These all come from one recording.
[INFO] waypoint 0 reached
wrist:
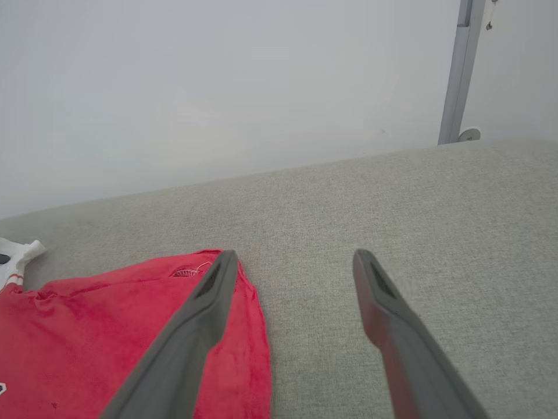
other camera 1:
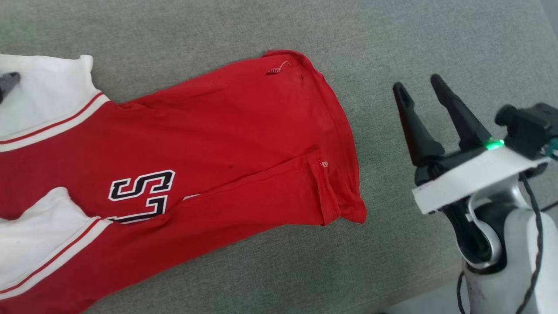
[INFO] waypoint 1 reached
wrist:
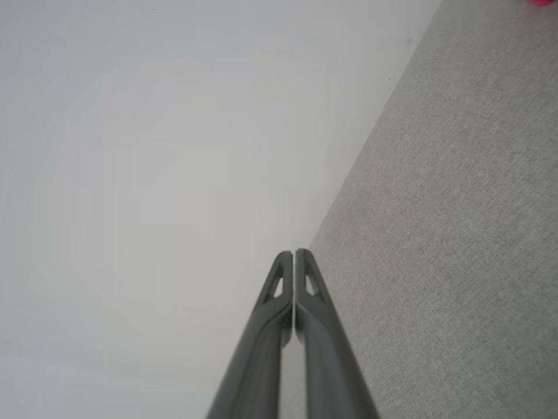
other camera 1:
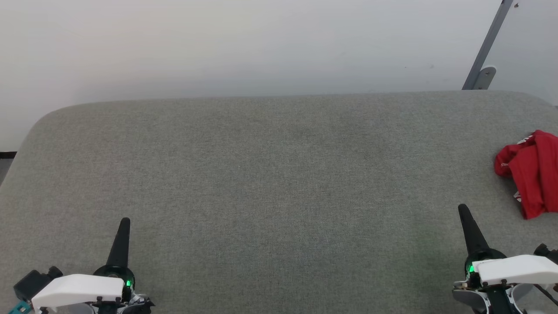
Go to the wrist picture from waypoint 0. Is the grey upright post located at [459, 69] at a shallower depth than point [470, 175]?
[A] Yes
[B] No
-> B
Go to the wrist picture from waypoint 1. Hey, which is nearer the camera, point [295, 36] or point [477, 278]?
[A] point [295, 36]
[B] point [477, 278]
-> B
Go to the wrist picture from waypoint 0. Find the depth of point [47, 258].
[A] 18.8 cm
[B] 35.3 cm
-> B
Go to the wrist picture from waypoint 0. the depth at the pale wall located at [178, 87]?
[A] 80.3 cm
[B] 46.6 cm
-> B
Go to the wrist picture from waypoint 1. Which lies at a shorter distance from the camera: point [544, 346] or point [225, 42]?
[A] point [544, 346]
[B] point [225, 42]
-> A
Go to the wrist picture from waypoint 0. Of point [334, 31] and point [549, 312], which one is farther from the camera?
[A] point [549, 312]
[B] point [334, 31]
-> B
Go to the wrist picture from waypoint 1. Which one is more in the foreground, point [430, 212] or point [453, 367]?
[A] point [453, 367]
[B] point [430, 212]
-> A
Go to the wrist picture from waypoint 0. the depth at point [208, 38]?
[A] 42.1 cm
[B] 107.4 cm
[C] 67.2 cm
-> A
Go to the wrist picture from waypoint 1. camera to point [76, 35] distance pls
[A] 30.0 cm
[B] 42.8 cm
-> B
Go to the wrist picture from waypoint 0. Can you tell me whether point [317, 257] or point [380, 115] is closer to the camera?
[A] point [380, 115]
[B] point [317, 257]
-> B
